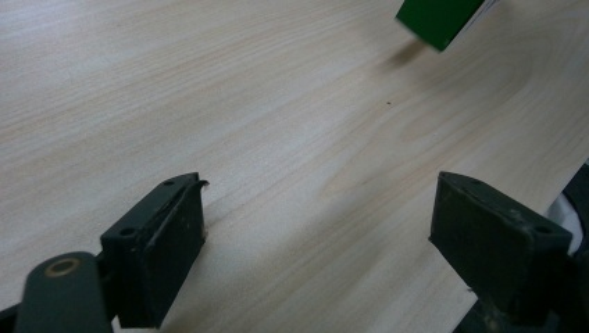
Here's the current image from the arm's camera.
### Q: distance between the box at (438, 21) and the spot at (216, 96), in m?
0.104 meters.

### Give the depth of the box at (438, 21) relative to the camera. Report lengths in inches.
5.2 inches.

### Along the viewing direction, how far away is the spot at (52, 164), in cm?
10.5 centimeters.

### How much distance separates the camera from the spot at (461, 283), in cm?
11.6 centimeters.

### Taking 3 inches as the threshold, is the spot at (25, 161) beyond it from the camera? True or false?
True.

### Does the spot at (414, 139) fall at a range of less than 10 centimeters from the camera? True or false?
False.

